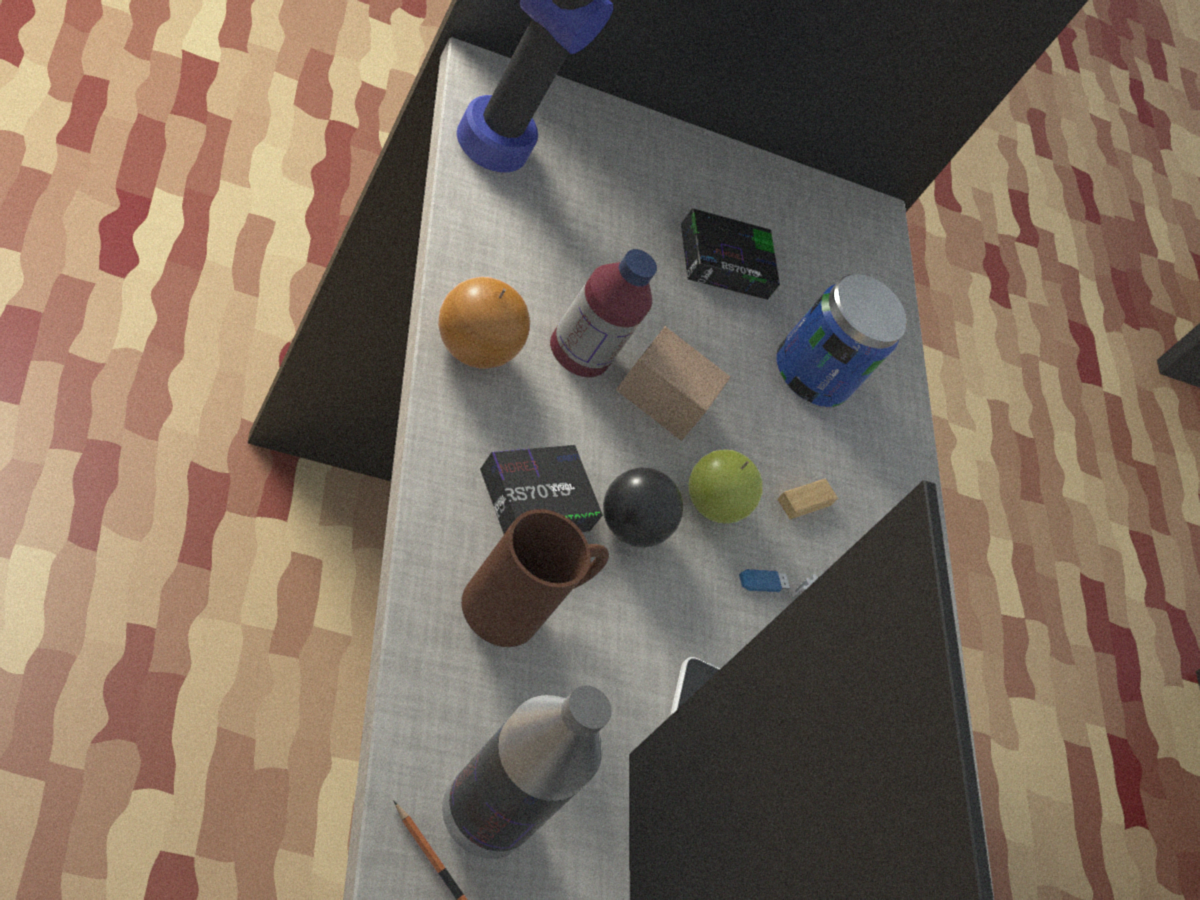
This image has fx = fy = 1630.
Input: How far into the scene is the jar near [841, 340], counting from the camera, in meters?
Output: 1.49m.
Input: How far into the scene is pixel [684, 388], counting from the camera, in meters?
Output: 1.43m.
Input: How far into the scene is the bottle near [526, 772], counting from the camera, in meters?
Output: 1.06m.
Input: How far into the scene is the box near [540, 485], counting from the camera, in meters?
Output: 1.33m.
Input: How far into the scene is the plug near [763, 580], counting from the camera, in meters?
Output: 1.40m.
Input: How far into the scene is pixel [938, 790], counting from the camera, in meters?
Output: 0.79m.
